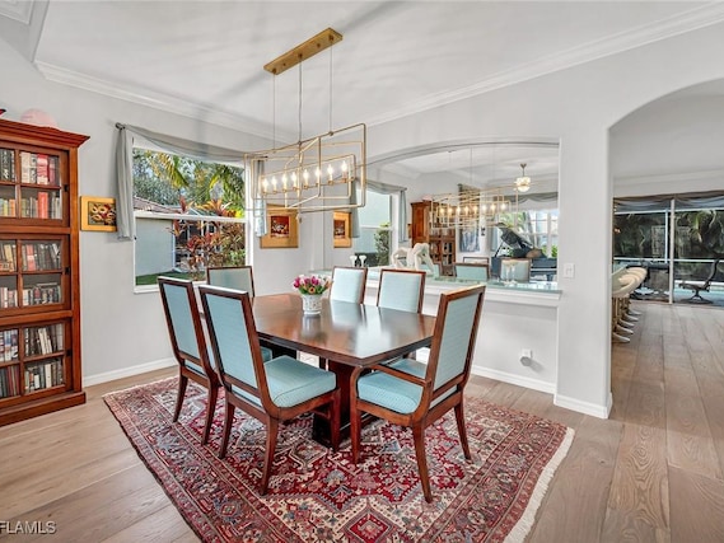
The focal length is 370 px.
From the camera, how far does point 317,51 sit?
2717 mm

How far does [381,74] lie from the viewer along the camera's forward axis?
3.10 meters

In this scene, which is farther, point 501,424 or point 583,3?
point 501,424

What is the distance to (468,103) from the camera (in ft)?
11.1

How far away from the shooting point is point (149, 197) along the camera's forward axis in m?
3.92

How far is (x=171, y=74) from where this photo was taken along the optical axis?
3.24 metres

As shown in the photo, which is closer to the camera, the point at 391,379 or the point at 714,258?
the point at 391,379

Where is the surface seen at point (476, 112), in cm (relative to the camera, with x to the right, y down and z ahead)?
(104, -144, 334)

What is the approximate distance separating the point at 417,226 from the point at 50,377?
5.40 metres

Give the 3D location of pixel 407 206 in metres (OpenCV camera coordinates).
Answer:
(0.85, -1.18, 6.78)

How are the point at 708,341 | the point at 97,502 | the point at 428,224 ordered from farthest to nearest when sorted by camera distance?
the point at 428,224 → the point at 708,341 → the point at 97,502

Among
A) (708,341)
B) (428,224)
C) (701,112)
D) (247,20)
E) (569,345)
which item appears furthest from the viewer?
(428,224)

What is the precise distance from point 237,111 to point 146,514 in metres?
3.67

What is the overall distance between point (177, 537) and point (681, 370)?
4.54 meters

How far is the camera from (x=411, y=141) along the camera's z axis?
150 inches

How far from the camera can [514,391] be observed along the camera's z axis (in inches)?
128

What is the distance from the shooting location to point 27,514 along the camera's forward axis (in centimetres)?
184

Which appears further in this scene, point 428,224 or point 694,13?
point 428,224

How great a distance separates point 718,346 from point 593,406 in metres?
3.22

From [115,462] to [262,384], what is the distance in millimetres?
1176

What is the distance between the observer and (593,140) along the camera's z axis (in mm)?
2692

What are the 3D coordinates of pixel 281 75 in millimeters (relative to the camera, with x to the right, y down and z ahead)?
(-674, -1668, 3206)

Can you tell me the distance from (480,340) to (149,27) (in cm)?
365
